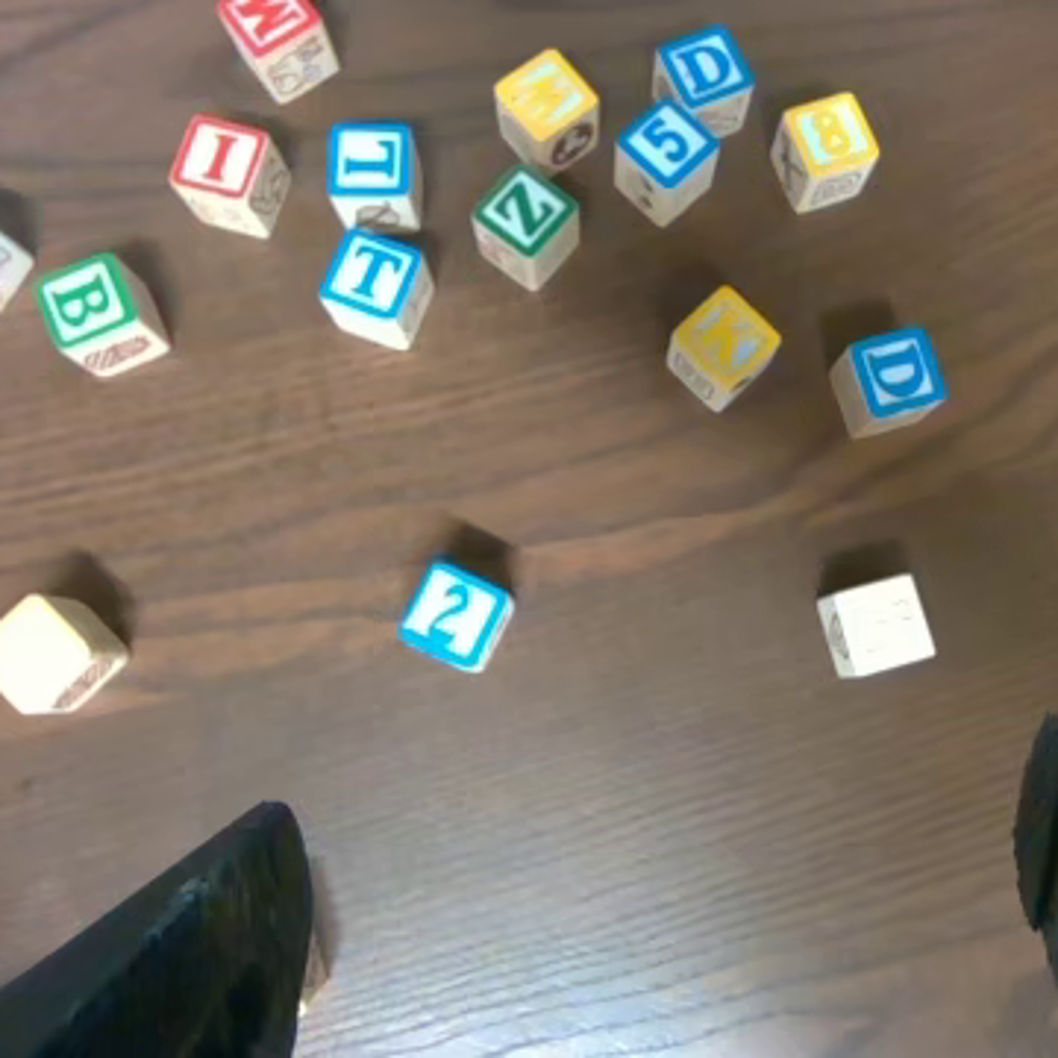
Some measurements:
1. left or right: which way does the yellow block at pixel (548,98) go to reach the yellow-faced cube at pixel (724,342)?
right
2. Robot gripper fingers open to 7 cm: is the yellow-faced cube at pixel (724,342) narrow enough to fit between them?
Yes.
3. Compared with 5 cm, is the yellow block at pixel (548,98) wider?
No.
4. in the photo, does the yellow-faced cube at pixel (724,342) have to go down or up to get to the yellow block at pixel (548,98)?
up
